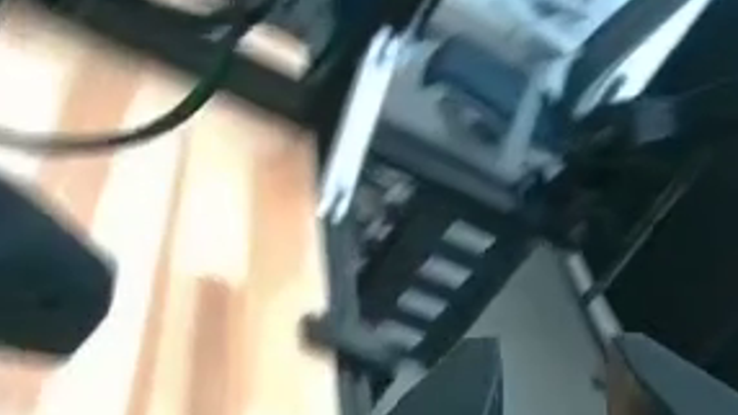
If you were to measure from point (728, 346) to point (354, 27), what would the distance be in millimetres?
1975

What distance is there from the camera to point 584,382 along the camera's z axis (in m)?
2.430

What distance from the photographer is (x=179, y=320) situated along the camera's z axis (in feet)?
1.455

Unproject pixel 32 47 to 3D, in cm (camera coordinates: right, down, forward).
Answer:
(-22.0, -10.5, 59.0)

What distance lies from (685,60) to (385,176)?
2.285 metres

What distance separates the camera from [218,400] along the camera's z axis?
1.346 ft

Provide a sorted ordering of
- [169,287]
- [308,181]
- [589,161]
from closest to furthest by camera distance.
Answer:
[169,287], [308,181], [589,161]

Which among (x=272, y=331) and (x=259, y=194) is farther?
(x=259, y=194)

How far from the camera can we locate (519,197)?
782mm

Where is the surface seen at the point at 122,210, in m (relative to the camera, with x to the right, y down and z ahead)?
(-0.137, 0.002, 0.496)

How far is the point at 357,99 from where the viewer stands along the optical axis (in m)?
0.644

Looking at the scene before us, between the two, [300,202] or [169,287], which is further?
[300,202]

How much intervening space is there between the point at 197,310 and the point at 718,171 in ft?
7.711

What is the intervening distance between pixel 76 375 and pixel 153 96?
28.6cm

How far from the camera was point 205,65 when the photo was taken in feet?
2.203

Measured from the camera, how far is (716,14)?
8.609 ft

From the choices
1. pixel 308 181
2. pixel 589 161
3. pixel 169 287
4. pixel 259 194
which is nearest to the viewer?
pixel 169 287

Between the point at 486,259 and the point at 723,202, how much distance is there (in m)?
1.923

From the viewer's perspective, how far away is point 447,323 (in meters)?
0.803

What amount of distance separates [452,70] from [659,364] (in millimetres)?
2210

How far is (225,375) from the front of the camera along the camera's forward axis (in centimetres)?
42.8

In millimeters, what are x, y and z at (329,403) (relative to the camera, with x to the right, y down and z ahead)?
(-20, 104, 447)
